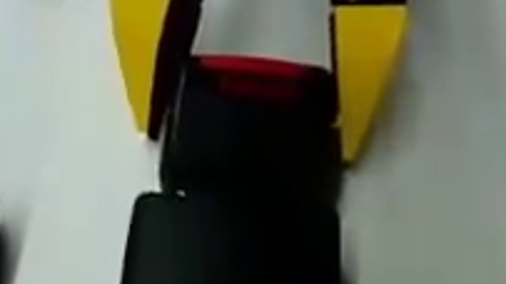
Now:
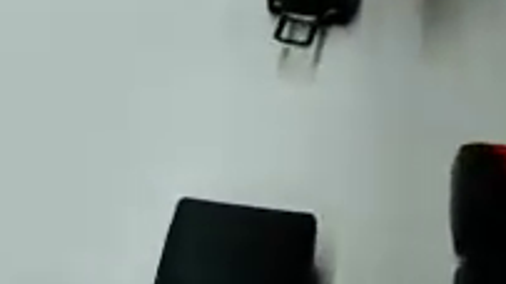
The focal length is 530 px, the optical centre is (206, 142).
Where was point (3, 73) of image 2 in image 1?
out of view
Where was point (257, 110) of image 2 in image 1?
out of view
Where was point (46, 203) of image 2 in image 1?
out of view
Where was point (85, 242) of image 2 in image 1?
out of view
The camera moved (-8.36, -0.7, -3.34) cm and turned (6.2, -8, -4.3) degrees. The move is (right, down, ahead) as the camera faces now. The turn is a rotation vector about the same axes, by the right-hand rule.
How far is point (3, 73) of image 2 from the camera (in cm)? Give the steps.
Match in image 1: out of view, so can't triangulate
Depth ~ 29.2 cm
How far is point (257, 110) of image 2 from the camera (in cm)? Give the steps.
Match in image 1: out of view, so can't triangulate
Depth ~ 25.1 cm
